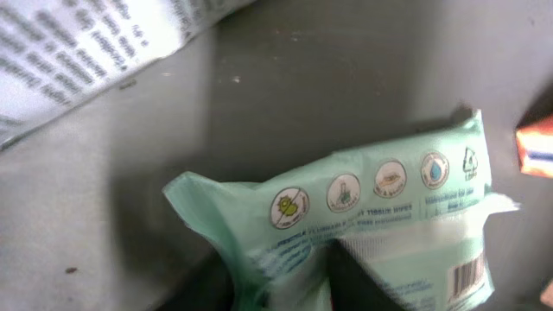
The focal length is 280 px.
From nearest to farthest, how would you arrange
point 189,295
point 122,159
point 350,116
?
point 189,295 < point 122,159 < point 350,116

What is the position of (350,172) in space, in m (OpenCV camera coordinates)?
(0.022, 0.005, 0.086)

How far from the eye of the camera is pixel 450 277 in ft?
0.334

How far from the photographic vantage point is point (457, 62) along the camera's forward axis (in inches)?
4.79

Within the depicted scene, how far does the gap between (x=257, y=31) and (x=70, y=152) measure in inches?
2.65

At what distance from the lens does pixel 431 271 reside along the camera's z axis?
99mm

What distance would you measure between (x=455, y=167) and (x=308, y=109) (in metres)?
0.058

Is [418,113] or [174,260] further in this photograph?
[418,113]

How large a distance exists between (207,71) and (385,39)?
0.231 ft

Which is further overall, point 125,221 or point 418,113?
point 418,113

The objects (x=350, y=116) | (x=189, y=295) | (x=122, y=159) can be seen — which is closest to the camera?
(x=189, y=295)

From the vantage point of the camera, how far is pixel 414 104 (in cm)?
11.7

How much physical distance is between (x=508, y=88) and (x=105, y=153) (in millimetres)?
171

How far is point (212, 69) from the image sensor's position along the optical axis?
0.295 feet

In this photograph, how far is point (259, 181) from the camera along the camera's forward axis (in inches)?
3.86

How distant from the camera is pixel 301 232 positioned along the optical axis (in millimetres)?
81

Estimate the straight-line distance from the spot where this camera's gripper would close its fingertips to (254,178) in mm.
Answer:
27

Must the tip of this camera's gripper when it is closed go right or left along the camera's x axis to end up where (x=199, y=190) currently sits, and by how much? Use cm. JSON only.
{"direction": "left", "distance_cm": 2.0}

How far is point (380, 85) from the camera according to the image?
0.364 ft

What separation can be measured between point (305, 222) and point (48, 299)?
3.10 inches

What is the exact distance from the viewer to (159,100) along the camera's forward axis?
0.085 meters

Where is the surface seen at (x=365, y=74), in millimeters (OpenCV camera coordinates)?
(33, -31, 108)

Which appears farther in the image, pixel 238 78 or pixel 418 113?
pixel 418 113

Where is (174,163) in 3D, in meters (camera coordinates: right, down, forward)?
(-0.033, 0.002, 0.088)

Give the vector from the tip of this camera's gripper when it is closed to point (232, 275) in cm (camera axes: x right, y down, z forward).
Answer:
(-1.2, -0.1, -1.9)

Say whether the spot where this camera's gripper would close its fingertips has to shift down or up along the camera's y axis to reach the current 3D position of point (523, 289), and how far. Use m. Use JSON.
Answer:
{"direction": "down", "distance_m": 0.034}

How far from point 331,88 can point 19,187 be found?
0.100 metres
